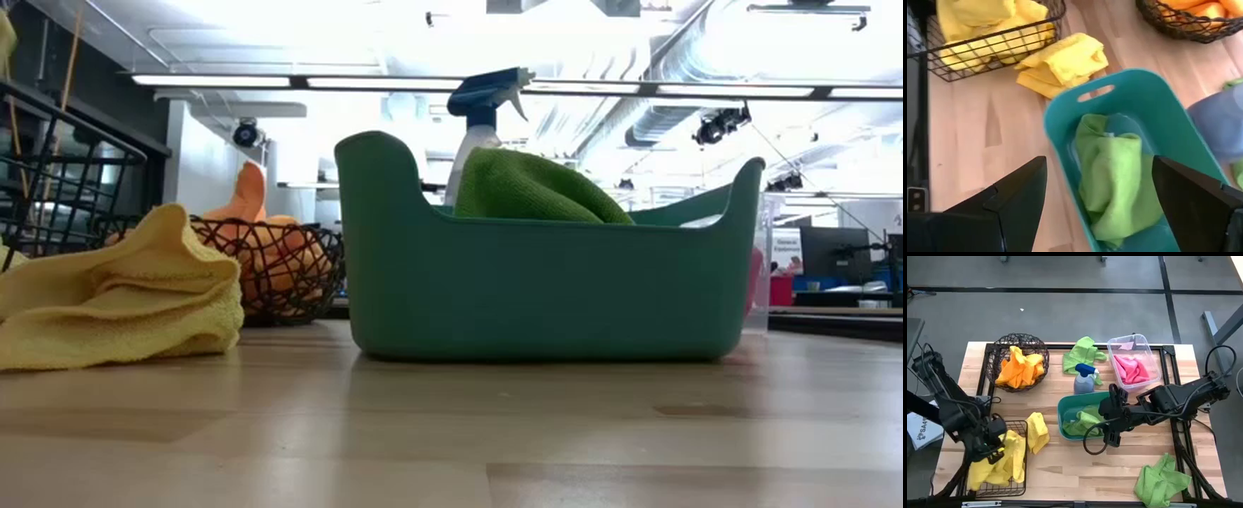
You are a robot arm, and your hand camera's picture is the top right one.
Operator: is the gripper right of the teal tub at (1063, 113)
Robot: Yes.
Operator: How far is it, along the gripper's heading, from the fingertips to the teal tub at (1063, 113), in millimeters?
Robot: 242
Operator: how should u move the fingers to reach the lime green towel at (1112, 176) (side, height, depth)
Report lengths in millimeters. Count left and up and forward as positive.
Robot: -27, -99, 145
